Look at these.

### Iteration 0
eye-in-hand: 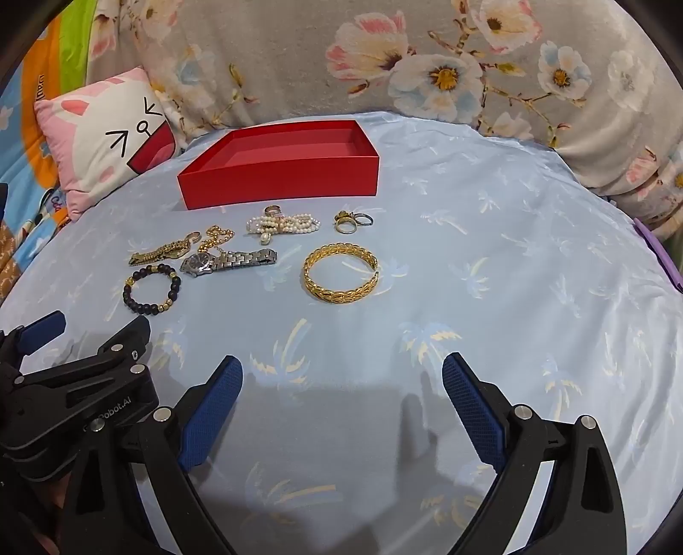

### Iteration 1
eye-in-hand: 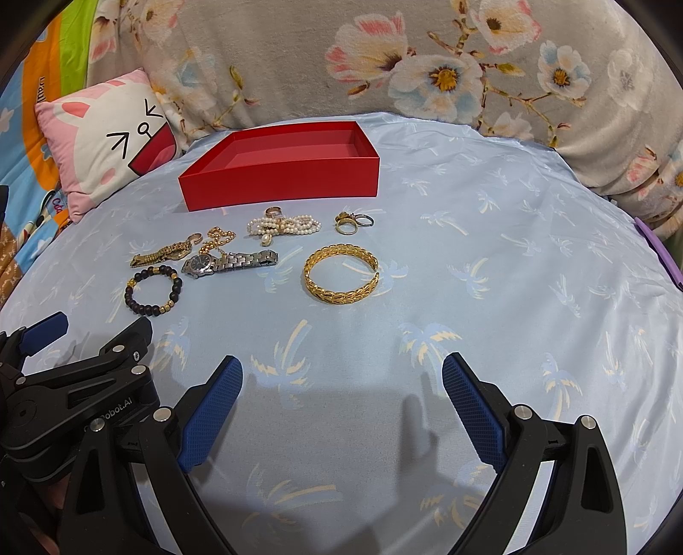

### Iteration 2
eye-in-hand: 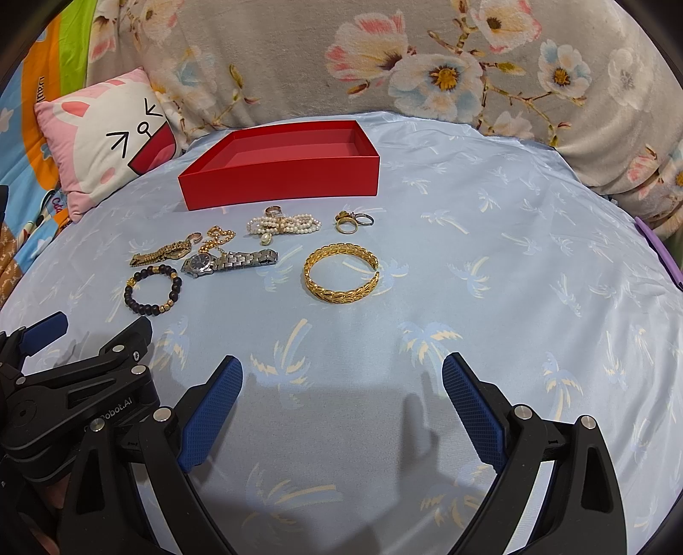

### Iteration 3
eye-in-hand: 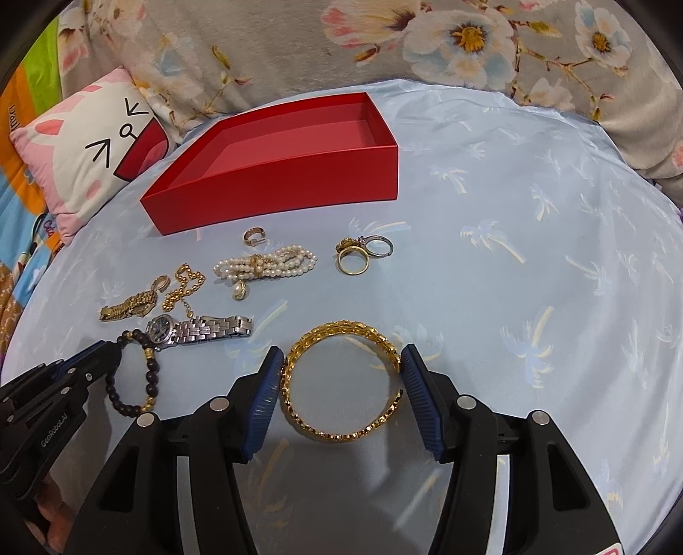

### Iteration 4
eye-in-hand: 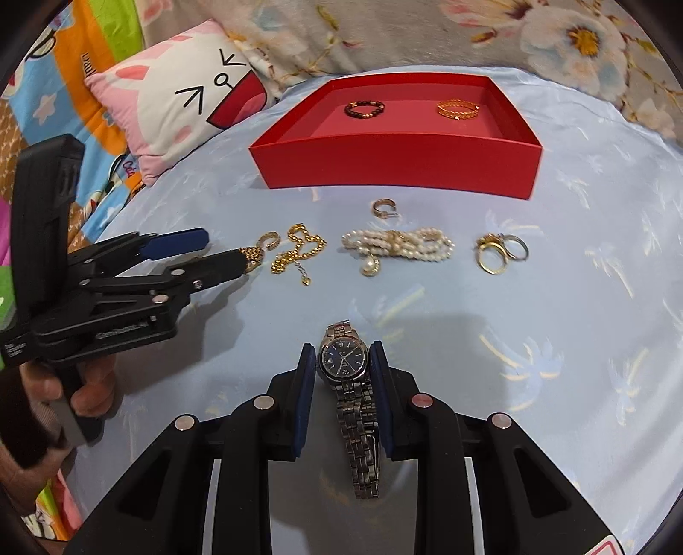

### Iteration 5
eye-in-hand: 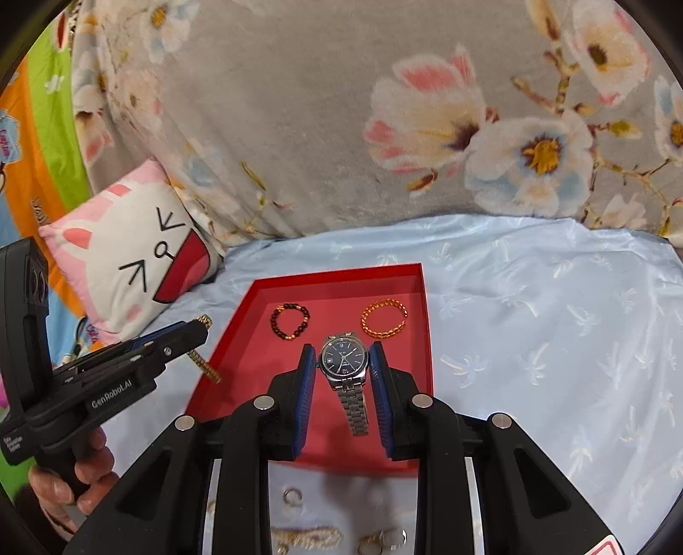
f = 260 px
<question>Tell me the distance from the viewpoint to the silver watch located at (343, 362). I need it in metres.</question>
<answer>Close to 0.112 m.</answer>
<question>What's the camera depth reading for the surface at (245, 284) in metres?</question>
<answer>I'd estimate 0.437 m.</answer>
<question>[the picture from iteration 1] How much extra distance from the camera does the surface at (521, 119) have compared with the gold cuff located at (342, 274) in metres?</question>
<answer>Depth difference is 0.235 m.</answer>
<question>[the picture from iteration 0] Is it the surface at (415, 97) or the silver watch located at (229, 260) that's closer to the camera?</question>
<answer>The nearer one is the silver watch located at (229, 260).</answer>
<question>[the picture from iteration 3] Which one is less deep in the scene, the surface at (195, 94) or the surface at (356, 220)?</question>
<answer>It's the surface at (356, 220).</answer>
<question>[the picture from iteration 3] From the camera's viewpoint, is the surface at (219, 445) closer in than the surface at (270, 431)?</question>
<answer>yes</answer>
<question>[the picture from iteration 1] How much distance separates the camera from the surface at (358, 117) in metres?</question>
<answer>Around 0.512 m.</answer>
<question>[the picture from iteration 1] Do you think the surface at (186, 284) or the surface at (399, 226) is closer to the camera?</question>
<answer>Should be the surface at (186, 284).</answer>
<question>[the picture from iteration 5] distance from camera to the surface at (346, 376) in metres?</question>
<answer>Roughly 0.108 m from the viewpoint.</answer>
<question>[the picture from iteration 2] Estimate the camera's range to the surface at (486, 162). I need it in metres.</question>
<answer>I'd estimate 0.384 m.</answer>
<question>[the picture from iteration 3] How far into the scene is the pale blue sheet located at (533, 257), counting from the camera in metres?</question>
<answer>0.156 m from the camera.</answer>
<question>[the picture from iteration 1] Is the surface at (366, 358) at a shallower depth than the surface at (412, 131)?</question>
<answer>yes</answer>
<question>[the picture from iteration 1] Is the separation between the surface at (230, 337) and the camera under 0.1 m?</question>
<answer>no</answer>
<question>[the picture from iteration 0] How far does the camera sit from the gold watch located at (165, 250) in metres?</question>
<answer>The gold watch located at (165, 250) sits about 0.213 m away.</answer>
